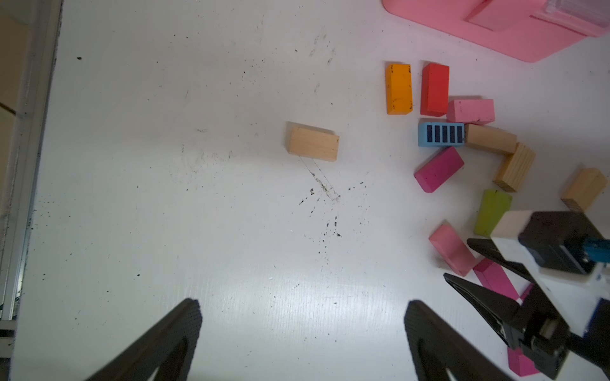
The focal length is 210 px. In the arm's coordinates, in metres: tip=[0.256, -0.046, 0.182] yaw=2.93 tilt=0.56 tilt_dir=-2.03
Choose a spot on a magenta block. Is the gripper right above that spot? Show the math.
Magenta block: pixel (445, 164)
Going straight down, the gripper lands at: (283, 244)
Error right in the picture ≈ 0.207 m
Error up in the picture ≈ 0.094 m
Picture right, in the arm's axes = (cos(yaw), sin(yaw)) = (cos(2.93), sin(2.93)) = (-0.978, 0.210)
Picture up, in the arm's axes = (-sin(yaw), cos(yaw)) = (-0.210, -0.978)
Move = error right × picture right + error up × picture up = 0.207 × (-0.978, 0.210) + 0.094 × (-0.210, -0.978) = (-0.222, -0.048) m
Target = tip + move = (0.256, -0.046) + (-0.222, -0.048) = (0.034, -0.094) m
Distance to move = √((-0.222)² + (-0.048)²) = 0.227 m
Lined up (within 0.02 m)? 0.227 ≥ 0.02, so no
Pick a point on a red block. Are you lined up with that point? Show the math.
Red block: pixel (435, 76)
Going straight down, the gripper lands at: (283, 244)
Error right in the picture ≈ 0.195 m
Error up in the picture ≈ 0.202 m
Picture right, in the arm's axes = (cos(yaw), sin(yaw)) = (cos(2.93), sin(2.93)) = (-0.978, 0.210)
Picture up, in the arm's axes = (-sin(yaw), cos(yaw)) = (-0.210, -0.978)
Move = error right × picture right + error up × picture up = 0.195 × (-0.978, 0.210) + 0.202 × (-0.210, -0.978) = (-0.233, -0.157) m
Target = tip + move = (0.256, -0.046) + (-0.233, -0.157) = (0.023, -0.203) m
Distance to move = √((-0.233)² + (-0.157)²) = 0.281 m
Lined up (within 0.02 m)? 0.281 ≥ 0.02, so no
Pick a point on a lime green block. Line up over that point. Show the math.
Lime green block: pixel (496, 200)
Going straight down, the gripper lands at: (283, 244)
Error right in the picture ≈ 0.283 m
Error up in the picture ≈ 0.050 m
Picture right, in the arm's axes = (cos(yaw), sin(yaw)) = (cos(2.93), sin(2.93)) = (-0.978, 0.210)
Picture up, in the arm's axes = (-sin(yaw), cos(yaw)) = (-0.210, -0.978)
Move = error right × picture right + error up × picture up = 0.283 × (-0.978, 0.210) + 0.050 × (-0.210, -0.978) = (-0.287, 0.011) m
Target = tip + move = (0.256, -0.046) + (-0.287, 0.011) = (-0.031, -0.035) m
Distance to move = √((-0.287)² + 0.011²) = 0.287 m
Lined up before the move (within 0.02 m)? 0.287 ≥ 0.02, so no
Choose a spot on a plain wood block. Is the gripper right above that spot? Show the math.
Plain wood block: pixel (316, 144)
Going straight down, the gripper lands at: (283, 244)
Error right in the picture ≈ 0.038 m
Error up in the picture ≈ 0.113 m
Picture right, in the arm's axes = (cos(yaw), sin(yaw)) = (cos(2.93), sin(2.93)) = (-0.978, 0.210)
Picture up, in the arm's axes = (-sin(yaw), cos(yaw)) = (-0.210, -0.978)
Move = error right × picture right + error up × picture up = 0.038 × (-0.978, 0.210) + 0.113 × (-0.210, -0.978) = (-0.061, -0.103) m
Target = tip + move = (0.256, -0.046) + (-0.061, -0.103) = (0.195, -0.149) m
Distance to move = √((-0.061)² + (-0.103)²) = 0.120 m
Lined up (within 0.02 m)? 0.120 ≥ 0.02, so no
